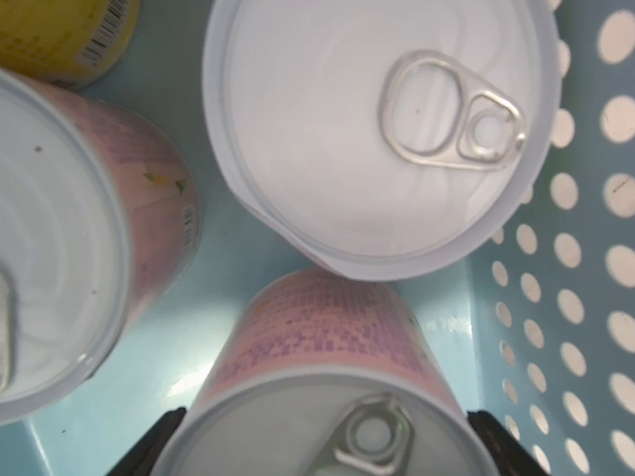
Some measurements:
Q: Pick the farther one: the point at (107, 87) or the point at (376, 96).
A: point at (107, 87)
Q: Between the point at (195, 313) and the point at (368, 109), which is nearer the lens?
A: point at (368, 109)
Q: how far away is the point at (488, 460) from the camera in this shot
In centimetres, please.
A: 7.0
Q: Check whether the distance from the camera to the point at (165, 332) exceeds 7 centimetres. Answer yes or no.
A: yes
Q: What's the z-distance of the point at (629, 338) from the camera, in centimetres?
A: 7.8
